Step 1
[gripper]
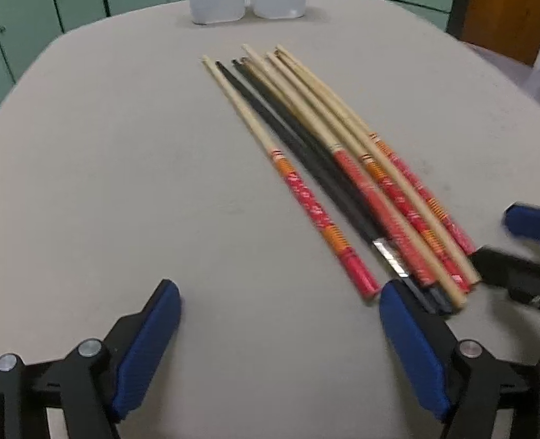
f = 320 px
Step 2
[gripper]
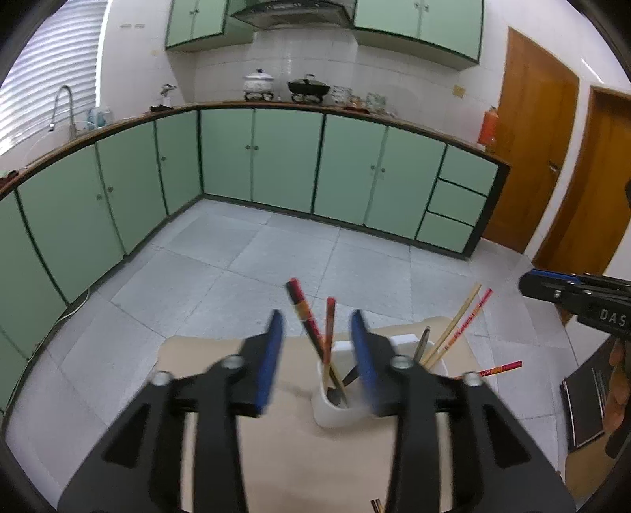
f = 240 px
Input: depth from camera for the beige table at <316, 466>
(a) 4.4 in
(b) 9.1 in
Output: (b)
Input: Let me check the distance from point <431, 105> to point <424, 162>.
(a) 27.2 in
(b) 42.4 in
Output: (a)
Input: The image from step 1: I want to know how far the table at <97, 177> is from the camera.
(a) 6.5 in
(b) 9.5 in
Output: (a)
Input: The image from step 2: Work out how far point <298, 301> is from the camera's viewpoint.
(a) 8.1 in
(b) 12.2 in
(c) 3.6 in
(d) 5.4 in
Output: (a)
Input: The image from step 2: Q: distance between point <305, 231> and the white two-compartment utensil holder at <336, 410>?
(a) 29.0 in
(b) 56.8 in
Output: (b)
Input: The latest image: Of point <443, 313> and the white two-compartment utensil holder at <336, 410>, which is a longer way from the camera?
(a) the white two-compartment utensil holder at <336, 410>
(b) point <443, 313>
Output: (b)
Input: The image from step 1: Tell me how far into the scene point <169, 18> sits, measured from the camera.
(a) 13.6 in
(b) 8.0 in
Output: (a)
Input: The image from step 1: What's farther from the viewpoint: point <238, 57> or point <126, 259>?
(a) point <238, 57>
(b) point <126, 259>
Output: (a)
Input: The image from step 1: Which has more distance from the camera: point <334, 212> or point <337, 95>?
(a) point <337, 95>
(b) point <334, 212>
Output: (a)
